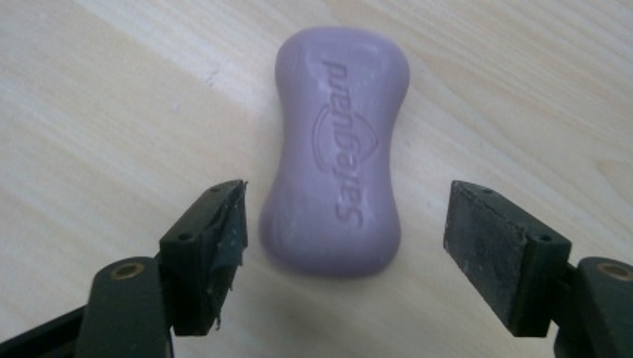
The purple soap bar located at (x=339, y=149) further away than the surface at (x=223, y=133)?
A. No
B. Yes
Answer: A.
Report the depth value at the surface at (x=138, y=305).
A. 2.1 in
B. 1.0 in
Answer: A.
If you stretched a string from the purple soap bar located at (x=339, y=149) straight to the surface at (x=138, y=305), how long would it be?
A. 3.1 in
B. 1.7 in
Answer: A.
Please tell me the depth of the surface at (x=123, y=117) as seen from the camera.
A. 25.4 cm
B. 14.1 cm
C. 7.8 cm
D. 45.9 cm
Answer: B.
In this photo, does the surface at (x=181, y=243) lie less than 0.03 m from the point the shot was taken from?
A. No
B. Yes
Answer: A.
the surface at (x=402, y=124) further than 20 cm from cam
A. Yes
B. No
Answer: B.
